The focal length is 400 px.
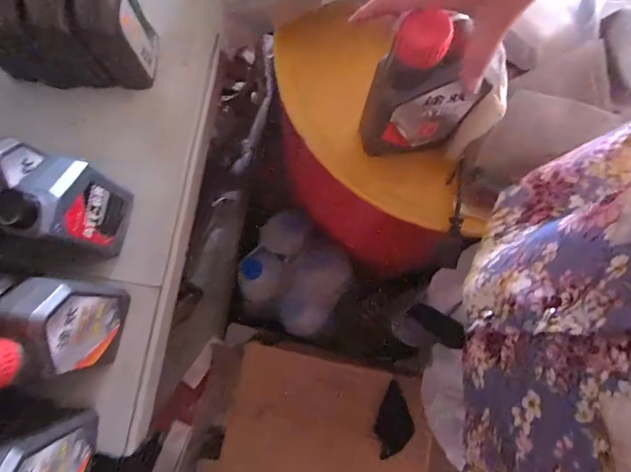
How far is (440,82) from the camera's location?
372 millimetres

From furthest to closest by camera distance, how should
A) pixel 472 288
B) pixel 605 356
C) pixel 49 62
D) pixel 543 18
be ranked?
pixel 49 62, pixel 543 18, pixel 472 288, pixel 605 356

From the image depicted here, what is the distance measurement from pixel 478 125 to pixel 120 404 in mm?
634

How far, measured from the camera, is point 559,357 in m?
0.273

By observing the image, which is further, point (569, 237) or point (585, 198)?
point (585, 198)

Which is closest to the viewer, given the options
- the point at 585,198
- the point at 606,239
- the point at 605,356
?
the point at 605,356

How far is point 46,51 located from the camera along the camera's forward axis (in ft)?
1.870

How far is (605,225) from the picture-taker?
0.897 feet

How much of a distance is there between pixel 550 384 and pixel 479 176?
0.298m

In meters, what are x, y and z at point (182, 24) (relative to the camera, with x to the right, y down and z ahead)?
(-0.254, -0.404, 0.715)

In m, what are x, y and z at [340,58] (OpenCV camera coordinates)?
(0.033, -0.244, 0.531)

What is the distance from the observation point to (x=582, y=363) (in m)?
0.256

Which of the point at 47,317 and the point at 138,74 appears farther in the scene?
the point at 138,74

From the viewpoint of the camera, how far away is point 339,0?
0.492 meters

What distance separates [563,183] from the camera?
0.363m

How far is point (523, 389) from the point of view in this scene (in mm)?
313

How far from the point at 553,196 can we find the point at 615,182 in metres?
0.060

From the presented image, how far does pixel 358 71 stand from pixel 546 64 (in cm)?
21.9

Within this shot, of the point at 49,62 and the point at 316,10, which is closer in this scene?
the point at 316,10

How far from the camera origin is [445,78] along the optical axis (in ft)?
1.204

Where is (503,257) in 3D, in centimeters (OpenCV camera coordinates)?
(16.6, 1.8, 36.4)

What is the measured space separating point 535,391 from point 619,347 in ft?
0.267

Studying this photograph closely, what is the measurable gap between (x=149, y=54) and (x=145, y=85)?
58mm
